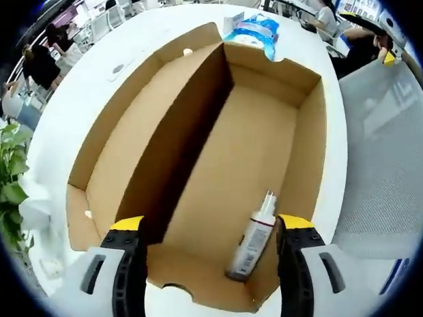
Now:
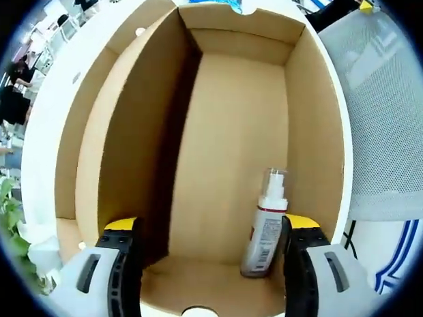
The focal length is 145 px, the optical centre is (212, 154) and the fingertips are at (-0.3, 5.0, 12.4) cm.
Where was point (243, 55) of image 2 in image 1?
[266, 93]
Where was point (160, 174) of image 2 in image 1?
[176, 176]
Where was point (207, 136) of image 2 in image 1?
[222, 154]
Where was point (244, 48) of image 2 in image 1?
[268, 87]
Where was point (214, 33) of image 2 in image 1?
[247, 70]
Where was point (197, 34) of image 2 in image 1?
[233, 68]
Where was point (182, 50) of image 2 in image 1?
[218, 78]
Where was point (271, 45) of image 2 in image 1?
[289, 90]
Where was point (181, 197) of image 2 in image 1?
[188, 199]
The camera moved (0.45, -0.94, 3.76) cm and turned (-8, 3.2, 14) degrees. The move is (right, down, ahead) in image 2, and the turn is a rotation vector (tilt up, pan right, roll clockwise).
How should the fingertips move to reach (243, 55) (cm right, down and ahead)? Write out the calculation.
Same point in image 1: (266, 93)
Lens distortion: too large to triangulate
Estimated depth ~ 17.0 cm
Right of the camera ~ 4.4 cm
Down from the camera ~ -14.3 cm
From the fingertips = (right, down, depth) - fingertips = (4.4, -14.3, 17.0) - (-0.3, 5.0, 12.4) = (4.7, -19.3, 4.6) cm
Is that point where the fingertips would close? no
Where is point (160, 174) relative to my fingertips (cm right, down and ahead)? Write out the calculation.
Same point in image 1: (176, 176)
Lens distortion: too large to triangulate
Estimated depth ~ 14.9 cm
Right of the camera ~ -5.6 cm
Down from the camera ~ 2.2 cm
From the fingertips = (right, down, depth) - fingertips = (-5.6, 2.2, 14.9) - (-0.3, 5.0, 12.4) = (-5.3, -2.8, 2.5) cm
Is that point where the fingertips would close? no
